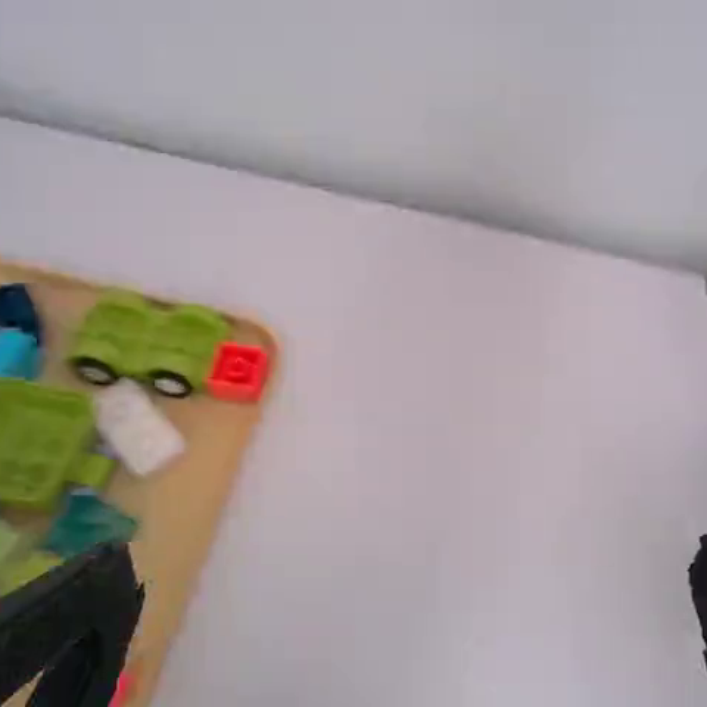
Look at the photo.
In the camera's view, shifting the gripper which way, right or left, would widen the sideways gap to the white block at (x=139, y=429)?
right
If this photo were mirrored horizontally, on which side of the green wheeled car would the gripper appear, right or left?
left
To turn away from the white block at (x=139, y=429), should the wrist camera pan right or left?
right
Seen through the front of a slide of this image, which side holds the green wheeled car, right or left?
left
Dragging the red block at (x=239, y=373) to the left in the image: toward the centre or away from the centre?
away from the centre
